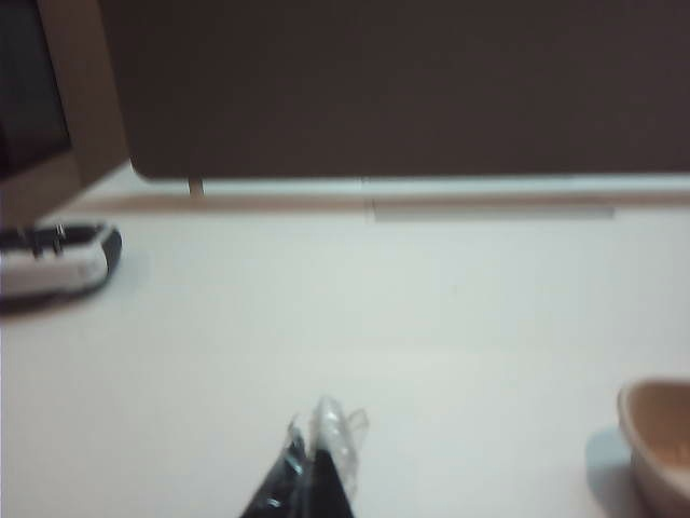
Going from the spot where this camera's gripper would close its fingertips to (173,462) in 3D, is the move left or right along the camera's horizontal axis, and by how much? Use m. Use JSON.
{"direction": "left", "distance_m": 0.115}

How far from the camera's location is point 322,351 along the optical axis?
0.45 m

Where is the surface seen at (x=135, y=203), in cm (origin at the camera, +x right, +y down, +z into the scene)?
(-37.9, -9.9, 85.2)

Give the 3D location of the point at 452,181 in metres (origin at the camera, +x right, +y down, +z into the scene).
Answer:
(0.184, -0.148, 0.920)

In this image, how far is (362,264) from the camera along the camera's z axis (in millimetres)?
621

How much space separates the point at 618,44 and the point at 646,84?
0.08 metres

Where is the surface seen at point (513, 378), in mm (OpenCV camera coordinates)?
(135, 100, 417)

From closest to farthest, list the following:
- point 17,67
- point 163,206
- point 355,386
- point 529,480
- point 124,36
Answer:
point 529,480, point 355,386, point 124,36, point 163,206, point 17,67

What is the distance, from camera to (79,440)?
357 mm

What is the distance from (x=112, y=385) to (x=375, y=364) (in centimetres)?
22.3

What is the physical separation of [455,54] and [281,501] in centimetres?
77.5

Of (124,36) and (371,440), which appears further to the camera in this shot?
(124,36)

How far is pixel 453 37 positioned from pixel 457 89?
0.249ft

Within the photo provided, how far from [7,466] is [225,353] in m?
0.18

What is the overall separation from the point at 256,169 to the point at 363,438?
1.968 ft

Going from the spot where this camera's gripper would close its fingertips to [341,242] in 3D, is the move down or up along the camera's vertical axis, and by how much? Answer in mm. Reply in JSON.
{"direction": "up", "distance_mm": 63}

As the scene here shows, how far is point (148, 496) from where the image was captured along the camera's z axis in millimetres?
314

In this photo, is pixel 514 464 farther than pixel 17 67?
No

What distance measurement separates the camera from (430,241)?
68.9 centimetres

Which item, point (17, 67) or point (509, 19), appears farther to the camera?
point (17, 67)

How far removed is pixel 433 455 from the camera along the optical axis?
1.122 ft

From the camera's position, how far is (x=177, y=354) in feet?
1.48

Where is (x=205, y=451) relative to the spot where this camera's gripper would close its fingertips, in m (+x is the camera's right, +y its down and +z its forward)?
(-0.096, 0.097, 0.252)

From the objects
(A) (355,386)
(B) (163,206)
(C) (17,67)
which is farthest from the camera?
(C) (17,67)

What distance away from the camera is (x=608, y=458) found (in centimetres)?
33.9

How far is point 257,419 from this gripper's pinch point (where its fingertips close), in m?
0.30

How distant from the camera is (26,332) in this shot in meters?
0.49
